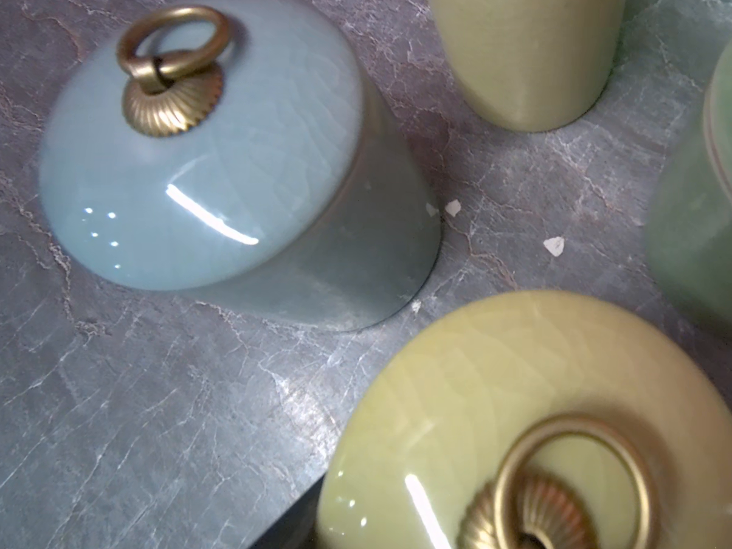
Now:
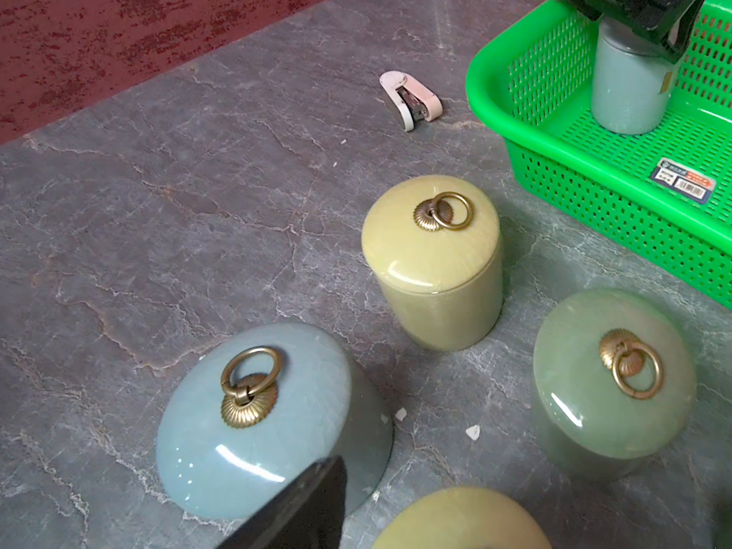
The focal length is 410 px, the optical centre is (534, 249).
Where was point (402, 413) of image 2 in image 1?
[454, 207]
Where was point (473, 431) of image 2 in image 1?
[554, 245]
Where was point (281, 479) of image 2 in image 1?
[233, 234]
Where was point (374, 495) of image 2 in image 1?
[414, 305]
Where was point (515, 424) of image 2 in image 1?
[617, 243]
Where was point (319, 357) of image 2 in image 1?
[303, 44]
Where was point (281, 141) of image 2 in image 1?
out of view
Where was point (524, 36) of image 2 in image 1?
out of view
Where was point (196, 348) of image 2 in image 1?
hidden
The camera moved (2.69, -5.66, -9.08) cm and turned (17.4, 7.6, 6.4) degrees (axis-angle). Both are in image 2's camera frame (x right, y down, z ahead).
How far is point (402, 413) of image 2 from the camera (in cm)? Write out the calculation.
Same point in image 1: (454, 207)
Lens distortion: small, but non-square pixels can throw off triangulation
Depth ≈ 26.6 cm
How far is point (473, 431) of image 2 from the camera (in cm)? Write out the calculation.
Same point in image 1: (554, 245)
Lens distortion: small, but non-square pixels can throw off triangulation
Depth ≈ 26.1 cm
